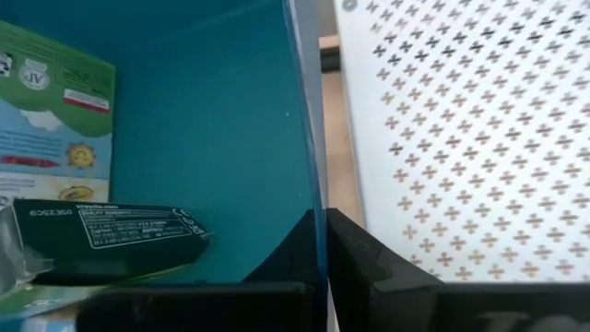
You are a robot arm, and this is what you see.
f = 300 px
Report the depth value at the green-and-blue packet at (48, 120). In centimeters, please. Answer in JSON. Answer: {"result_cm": 16.7}
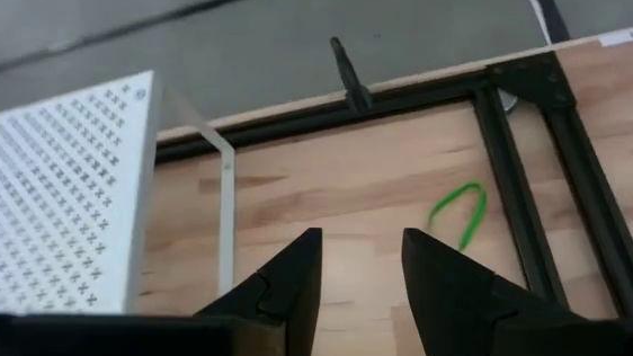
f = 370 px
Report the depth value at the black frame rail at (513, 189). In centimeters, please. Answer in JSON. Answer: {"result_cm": 31.1}
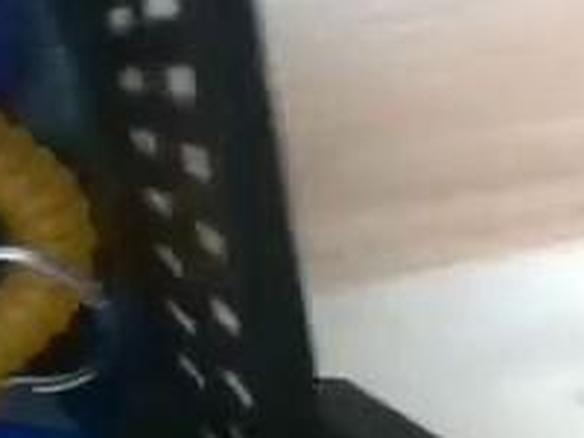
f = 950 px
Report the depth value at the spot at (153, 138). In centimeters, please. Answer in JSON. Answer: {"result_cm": 9.9}
